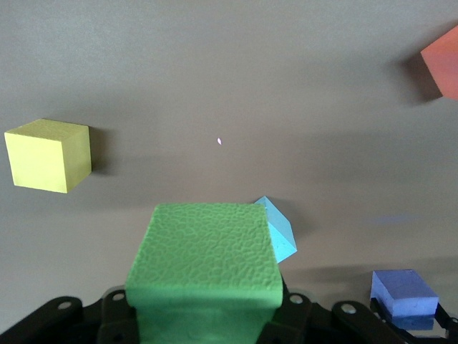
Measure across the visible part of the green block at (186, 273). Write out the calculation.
True size ≈ 6.0 cm
Endpoints: (129, 273), (280, 273)
Apparent size = 280 - 129 = 151 px
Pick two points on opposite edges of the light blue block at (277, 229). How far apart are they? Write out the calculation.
True size ≈ 8.0 cm
Endpoints: (266, 197), (288, 256)
Apparent size = √((288 - 266)² + (256 - 197)²) = 63 px
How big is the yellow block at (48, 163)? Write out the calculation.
True size ≈ 8.6 cm
Endpoints: (45, 120), (50, 191)
Apparent size = √((50 - 45)² + (191 - 120)²) = 71 px
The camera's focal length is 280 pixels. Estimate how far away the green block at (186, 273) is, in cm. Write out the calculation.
Depth = focal length · true size / apparent size = 280 · 6.0 / 151 = 11.1 cm
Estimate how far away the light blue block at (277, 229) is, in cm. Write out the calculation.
Depth = focal length · true size / apparent size = 280 · 8.0 / 63 = 35.6 cm
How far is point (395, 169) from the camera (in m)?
0.355
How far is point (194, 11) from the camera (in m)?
0.285
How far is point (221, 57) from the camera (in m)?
0.304
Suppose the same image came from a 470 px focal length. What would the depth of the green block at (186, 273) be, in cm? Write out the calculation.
Depth = focal length · true size / apparent size = 470 · 6.0 / 151 = 18.7 cm
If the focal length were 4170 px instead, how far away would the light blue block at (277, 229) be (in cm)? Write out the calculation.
Depth = focal length · true size / apparent size = 4170 · 8.0 / 63 = 529.5 cm
